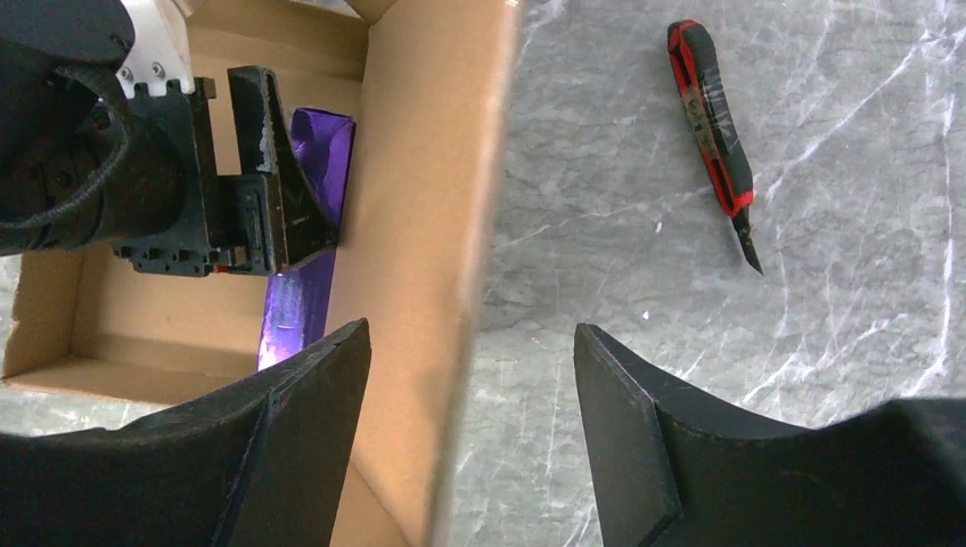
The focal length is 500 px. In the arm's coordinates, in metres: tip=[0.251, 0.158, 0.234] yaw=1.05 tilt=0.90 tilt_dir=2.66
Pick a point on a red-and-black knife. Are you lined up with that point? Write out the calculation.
Red-and-black knife: pixel (715, 137)
Going straight down, the gripper lands at: (499, 304)
Error right in the picture: about 0.153 m
Error up in the picture: about 0.119 m
Picture right, in the arm's axes = (cos(yaw), sin(yaw)) = (cos(1.05), sin(1.05)) = (0.498, 0.867)
Picture up, in the arm's axes = (-sin(yaw), cos(yaw)) = (-0.867, 0.498)
Move = error right * picture right + error up * picture up = 0.153 * (0.498, 0.867) + 0.119 * (-0.867, 0.498) = (-0.027, 0.192) m
Target = tip + move = (0.251, 0.158) + (-0.027, 0.192) = (0.224, 0.350) m
Length of the move = sqrt((-0.027)^2 + 0.192^2) = 0.194 m
Lined up (within 0.02 m)? 0.194 >= 0.02, so no
